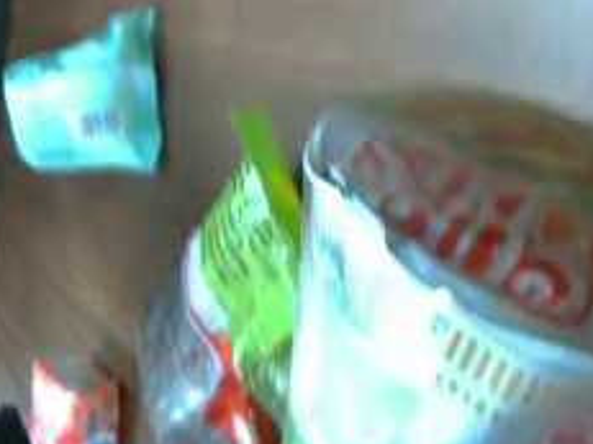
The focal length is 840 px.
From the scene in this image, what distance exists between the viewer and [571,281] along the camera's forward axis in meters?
0.134

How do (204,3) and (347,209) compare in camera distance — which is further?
(204,3)

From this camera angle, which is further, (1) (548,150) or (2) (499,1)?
(2) (499,1)

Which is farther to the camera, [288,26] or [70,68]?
[70,68]

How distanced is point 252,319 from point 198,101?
5.24 inches

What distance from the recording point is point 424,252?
0.136 metres

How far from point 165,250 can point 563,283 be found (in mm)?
306

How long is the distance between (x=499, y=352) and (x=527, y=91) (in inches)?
4.63

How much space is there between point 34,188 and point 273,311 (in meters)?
0.334

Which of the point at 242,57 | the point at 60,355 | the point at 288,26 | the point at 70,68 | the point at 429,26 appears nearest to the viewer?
the point at 429,26

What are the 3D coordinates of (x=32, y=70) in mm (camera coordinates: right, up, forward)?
(-136, 80, 457)

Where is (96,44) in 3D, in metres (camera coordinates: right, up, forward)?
(-0.098, 0.089, 0.427)

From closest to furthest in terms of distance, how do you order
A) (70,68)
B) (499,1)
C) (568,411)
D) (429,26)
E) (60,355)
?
(568,411) < (499,1) < (429,26) < (70,68) < (60,355)

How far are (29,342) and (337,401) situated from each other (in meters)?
0.456

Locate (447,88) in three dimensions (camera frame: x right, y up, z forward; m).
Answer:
(0.048, 0.042, 0.257)

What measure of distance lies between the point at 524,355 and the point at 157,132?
315 millimetres

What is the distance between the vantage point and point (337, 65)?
0.305 m

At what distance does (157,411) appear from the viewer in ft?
1.211

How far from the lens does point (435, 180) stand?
14.5 centimetres

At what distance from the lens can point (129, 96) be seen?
0.419 m

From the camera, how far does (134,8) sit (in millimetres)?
453

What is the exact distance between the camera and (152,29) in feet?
1.425

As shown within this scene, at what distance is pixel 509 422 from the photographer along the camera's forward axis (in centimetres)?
14.0
